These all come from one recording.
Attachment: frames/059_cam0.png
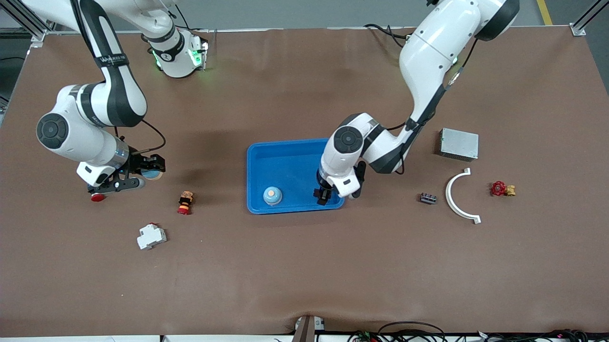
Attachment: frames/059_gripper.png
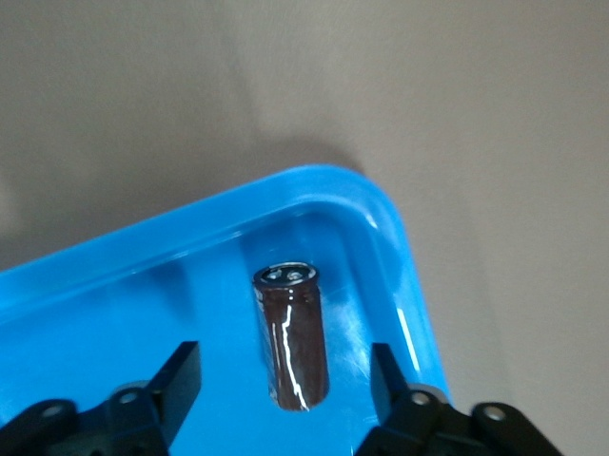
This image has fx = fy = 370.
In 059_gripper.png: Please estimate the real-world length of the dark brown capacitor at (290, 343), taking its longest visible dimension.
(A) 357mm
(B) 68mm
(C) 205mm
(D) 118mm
B

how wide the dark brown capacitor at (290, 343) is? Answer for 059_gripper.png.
24mm.

